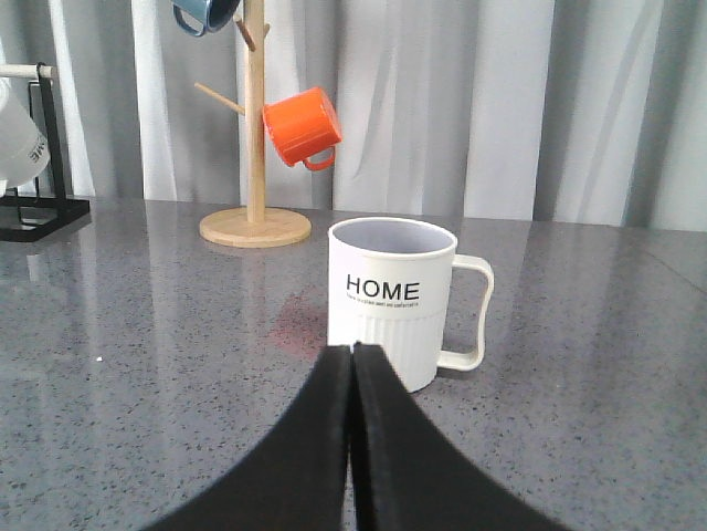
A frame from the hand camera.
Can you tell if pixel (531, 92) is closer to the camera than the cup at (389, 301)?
No.
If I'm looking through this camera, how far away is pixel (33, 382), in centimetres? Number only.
34.7
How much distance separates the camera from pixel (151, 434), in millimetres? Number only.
307
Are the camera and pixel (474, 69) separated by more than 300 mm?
Yes.
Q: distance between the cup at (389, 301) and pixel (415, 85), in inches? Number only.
17.8
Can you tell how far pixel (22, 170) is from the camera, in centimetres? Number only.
57.6
